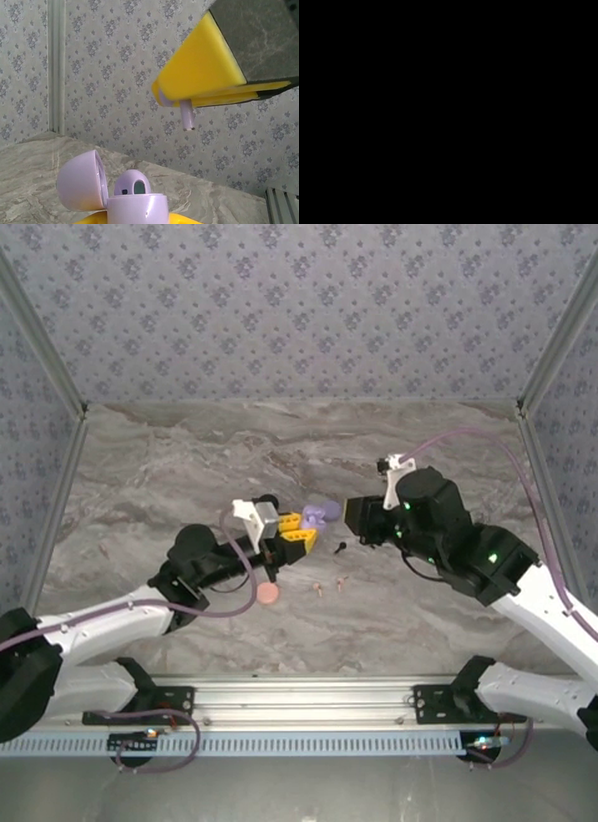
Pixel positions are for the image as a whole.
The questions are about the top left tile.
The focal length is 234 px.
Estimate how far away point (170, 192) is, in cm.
57.2
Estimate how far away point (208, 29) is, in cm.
9.1
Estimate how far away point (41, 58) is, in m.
0.755
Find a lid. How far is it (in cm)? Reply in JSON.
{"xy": [81, 181], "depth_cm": 8.0}
